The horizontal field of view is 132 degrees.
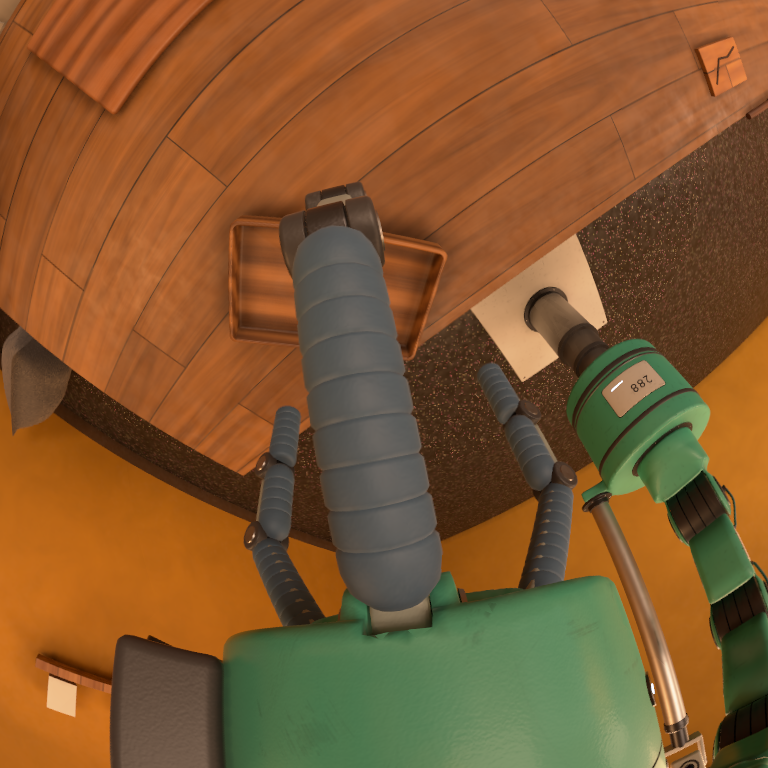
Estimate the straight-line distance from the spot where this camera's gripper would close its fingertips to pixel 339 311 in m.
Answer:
0.129

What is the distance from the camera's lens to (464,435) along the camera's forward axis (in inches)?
81.82

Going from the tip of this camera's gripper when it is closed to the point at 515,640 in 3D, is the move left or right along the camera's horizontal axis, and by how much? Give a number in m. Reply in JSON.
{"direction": "right", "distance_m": 0.022}

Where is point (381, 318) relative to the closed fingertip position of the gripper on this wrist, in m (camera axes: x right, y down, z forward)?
(0.004, 0.012, -0.126)

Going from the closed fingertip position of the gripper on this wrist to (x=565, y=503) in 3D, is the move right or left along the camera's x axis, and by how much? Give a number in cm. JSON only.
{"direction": "right", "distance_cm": 7.9}

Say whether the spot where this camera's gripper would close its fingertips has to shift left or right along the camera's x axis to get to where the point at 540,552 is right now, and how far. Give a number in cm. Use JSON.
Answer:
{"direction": "right", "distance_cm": 5.9}

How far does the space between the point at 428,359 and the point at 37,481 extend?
2.438 metres

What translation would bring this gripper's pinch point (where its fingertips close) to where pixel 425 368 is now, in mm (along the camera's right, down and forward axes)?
(215, -57, 1507)

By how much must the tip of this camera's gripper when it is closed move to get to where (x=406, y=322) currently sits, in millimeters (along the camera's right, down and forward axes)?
(39, -73, 331)

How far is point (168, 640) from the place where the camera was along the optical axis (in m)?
1.285

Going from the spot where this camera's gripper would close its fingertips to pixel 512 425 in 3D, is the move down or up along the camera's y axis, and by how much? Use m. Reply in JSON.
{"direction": "down", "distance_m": 0.042}

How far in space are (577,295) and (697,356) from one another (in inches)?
79.93

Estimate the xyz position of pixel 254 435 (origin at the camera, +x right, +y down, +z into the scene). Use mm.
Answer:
(-265, 105, 643)

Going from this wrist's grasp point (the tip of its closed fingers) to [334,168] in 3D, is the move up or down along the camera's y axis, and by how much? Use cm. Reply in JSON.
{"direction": "up", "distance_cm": 24.6}

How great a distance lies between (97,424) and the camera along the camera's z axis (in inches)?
65.87

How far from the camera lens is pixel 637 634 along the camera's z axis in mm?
1490

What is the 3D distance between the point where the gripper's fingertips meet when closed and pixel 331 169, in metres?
0.308

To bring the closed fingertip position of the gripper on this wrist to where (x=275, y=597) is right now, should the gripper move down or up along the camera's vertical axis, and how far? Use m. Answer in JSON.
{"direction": "down", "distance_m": 0.101}

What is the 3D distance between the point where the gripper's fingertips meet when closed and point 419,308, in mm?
331

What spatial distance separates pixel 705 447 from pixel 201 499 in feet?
13.586
